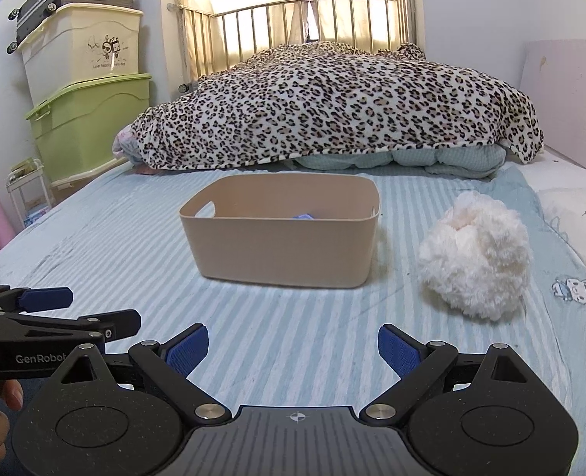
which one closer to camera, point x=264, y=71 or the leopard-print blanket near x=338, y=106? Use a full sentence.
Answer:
For point x=264, y=71 versus the leopard-print blanket near x=338, y=106, closer to the camera is the leopard-print blanket near x=338, y=106.
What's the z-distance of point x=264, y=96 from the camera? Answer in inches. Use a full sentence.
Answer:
The camera is separated from point x=264, y=96 by 31.8 in.
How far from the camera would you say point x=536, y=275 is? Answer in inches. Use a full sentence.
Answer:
From where the picture was taken, point x=536, y=275 is about 14.3 in away.
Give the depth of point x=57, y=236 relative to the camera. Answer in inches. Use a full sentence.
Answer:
Point x=57, y=236 has a depth from the camera of 25.0 in.
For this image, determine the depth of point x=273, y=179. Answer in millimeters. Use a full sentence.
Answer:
Point x=273, y=179 is at a depth of 539 mm.
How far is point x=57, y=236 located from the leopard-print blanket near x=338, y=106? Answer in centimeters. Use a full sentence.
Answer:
A string stretched from point x=57, y=236 to the leopard-print blanket near x=338, y=106 would measure 89.1 cm.
